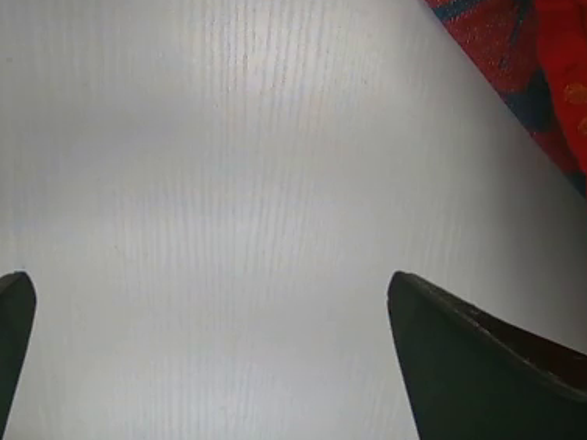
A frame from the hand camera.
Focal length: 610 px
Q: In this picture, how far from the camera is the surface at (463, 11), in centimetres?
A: 29.0
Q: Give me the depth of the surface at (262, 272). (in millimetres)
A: 322
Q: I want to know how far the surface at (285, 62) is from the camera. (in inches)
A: 11.3
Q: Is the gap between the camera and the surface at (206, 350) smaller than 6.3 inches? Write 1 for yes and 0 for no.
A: 0
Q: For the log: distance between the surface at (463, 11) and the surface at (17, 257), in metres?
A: 0.239
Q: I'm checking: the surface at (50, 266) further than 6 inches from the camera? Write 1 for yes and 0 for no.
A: 1
